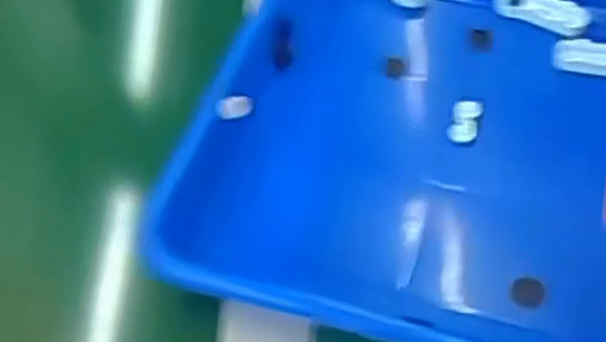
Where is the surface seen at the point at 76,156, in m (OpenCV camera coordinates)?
(-0.363, -0.022, 1.403)

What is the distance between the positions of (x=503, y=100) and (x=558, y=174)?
1.97 inches

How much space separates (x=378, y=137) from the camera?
16.95 inches

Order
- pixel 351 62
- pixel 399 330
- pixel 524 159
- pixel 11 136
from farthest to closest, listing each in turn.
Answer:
pixel 11 136
pixel 351 62
pixel 524 159
pixel 399 330

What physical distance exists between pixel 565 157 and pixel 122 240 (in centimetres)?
113.5

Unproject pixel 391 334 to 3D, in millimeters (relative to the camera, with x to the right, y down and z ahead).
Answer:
(37, 68, 343)

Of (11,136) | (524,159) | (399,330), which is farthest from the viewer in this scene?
(11,136)

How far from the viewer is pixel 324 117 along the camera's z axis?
1.437 feet

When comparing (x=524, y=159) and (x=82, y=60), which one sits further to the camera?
(x=82, y=60)

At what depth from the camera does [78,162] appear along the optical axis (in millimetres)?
1408

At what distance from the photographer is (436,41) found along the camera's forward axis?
17.95 inches

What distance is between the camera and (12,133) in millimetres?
1312

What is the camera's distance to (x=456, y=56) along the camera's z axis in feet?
1.477

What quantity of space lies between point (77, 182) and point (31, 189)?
80 mm

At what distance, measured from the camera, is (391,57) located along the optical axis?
0.451 metres

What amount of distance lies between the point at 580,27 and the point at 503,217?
12.2 centimetres

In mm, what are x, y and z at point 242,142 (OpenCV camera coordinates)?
(-29, -14, 425)

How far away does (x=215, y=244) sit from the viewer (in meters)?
0.392

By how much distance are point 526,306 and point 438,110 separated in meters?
0.116

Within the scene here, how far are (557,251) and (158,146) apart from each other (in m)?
1.232

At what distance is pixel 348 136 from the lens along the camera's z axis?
43.3cm

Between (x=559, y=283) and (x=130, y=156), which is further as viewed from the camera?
(x=130, y=156)
